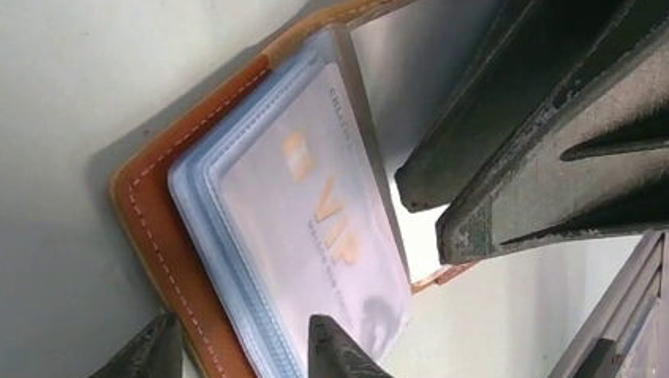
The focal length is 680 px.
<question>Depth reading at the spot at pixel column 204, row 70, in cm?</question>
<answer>15.4 centimeters</answer>
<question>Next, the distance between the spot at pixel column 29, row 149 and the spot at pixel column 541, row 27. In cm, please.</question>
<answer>13.1 centimeters</answer>
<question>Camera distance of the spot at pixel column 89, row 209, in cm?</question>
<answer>12.8 centimeters</answer>
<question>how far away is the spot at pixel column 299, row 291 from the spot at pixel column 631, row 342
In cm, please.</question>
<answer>48.9 centimeters</answer>
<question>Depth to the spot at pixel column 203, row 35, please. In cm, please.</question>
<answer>15.3 centimeters</answer>
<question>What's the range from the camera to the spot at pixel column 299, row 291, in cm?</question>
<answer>16.9 centimeters</answer>
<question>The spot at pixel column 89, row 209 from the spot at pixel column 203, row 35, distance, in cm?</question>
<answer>4.9 centimeters</answer>
